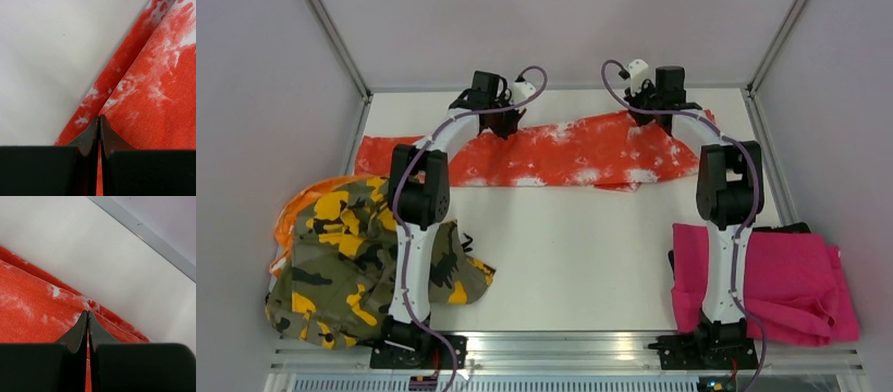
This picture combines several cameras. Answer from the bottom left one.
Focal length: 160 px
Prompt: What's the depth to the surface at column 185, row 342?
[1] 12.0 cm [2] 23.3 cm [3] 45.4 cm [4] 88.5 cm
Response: 2

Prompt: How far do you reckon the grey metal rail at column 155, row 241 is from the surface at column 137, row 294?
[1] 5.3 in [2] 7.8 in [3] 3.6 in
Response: 3

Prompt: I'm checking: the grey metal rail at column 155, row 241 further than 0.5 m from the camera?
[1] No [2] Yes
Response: 1

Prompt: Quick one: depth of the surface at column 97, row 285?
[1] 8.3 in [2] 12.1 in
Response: 1

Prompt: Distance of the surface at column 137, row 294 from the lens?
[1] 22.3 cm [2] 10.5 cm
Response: 1

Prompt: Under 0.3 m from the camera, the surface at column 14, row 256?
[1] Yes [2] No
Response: 1

